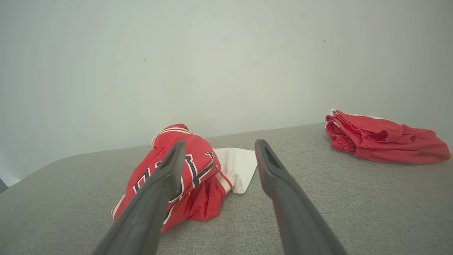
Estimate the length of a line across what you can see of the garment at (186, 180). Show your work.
True span ≈ 13.5 cm
Endpoints: (169, 228), (202, 139)
Apparent span = sqrt((202 - 169)^2 + (228 - 139)^2) = 95 px
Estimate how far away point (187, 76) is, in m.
0.604
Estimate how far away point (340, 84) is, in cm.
57.2
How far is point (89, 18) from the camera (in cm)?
55.5
